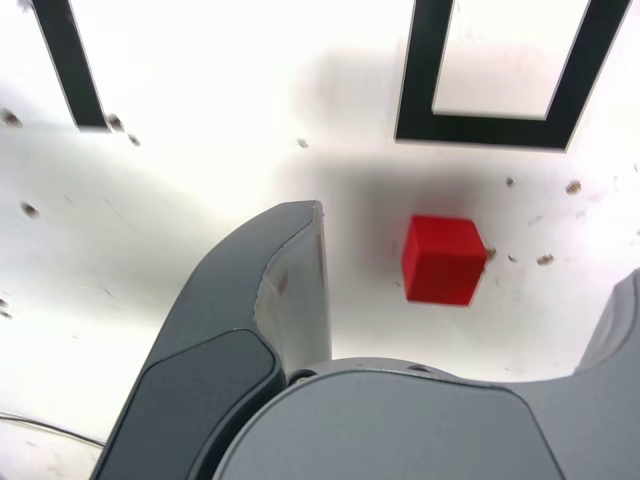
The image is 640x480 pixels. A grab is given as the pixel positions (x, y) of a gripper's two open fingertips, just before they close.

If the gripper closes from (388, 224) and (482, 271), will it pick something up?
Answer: Yes

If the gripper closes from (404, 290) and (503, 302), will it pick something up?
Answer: No

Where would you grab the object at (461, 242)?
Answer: [[380, 250], [492, 248]]

